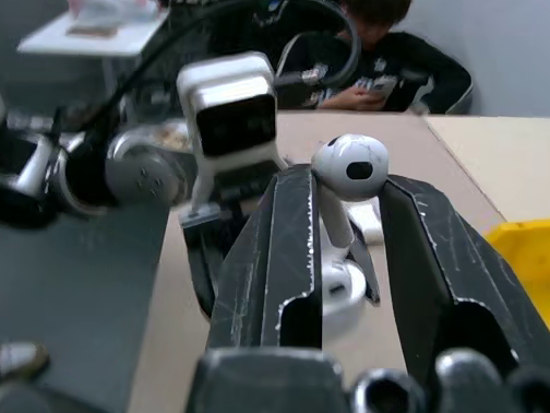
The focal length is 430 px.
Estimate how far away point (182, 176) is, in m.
0.303
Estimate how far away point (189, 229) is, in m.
0.212
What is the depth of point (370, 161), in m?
0.093
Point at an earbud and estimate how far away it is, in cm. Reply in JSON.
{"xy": [350, 164], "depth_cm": 9.3}
